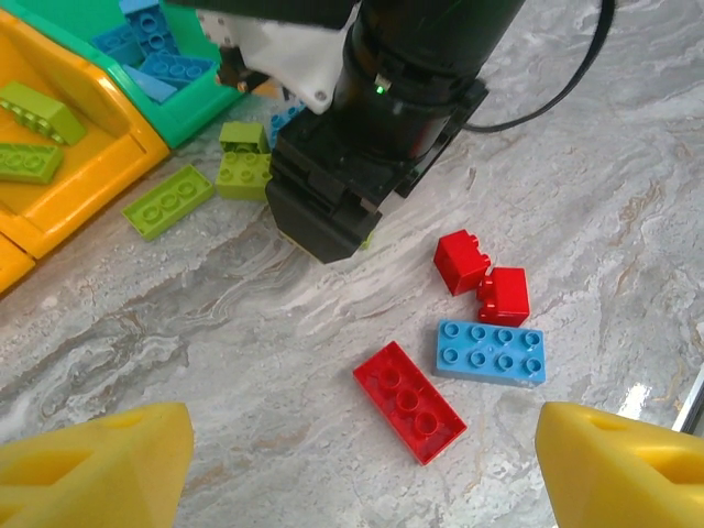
Input: Is the blue brick at <490, 352> within the 70 mm mark from the gripper's fingertips when measured in a straight line?
Output: nope
Input: Is the flat red brick at <409, 402> positioned on the right of my jaws?
Output: yep
